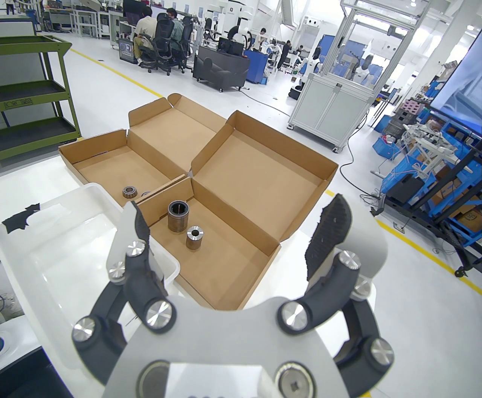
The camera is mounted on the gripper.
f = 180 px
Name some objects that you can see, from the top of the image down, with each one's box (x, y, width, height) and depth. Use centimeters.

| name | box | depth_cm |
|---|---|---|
| black office chair | [139, 13, 35, 63] | 284.4 |
| black office chair | [173, 16, 20, 57] | 325.5 |
| white metal cabinet | [288, 75, 85, 77] | 245.9 |
| brown cardboard box | [59, 94, 167, 112] | 59.7 |
| brown cardboard box | [139, 111, 198, 199] | 48.9 |
| blue plastic bin | [372, 137, 28, 22] | 301.3 |
| white plastic tray | [0, 184, 180, 214] | 34.7 |
| metal bearing | [122, 186, 15, 13] | 50.9 |
| metal cylinder | [168, 201, 21, 31] | 45.6 |
| metal cylinder | [186, 226, 18, 24] | 43.3 |

